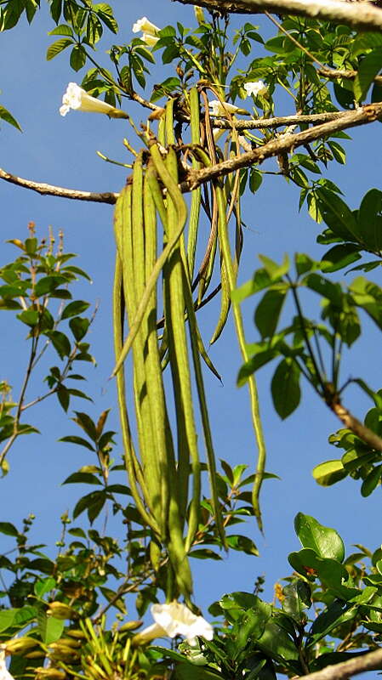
<question>What would you say the width of the green leaf at column 286, row 388 is?</question>
<answer>about 2.5 cm</answer>
<question>Longest side of the long hanging seed pod at column 156, row 367 — how long?</question>
<answer>about 34.8 cm</answer>
<question>How big is the flower corolla tube at column 175, row 624 along its longest side?</question>
<answer>about 6.9 cm</answer>
<question>Estimate how far from the lens the green leaf at column 286, row 388 is.</question>
<answer>about 101.9 cm</answer>
<question>How far away from the viewer does the flower corolla tube at column 175, row 624 sit?</question>
<answer>about 106.3 cm</answer>
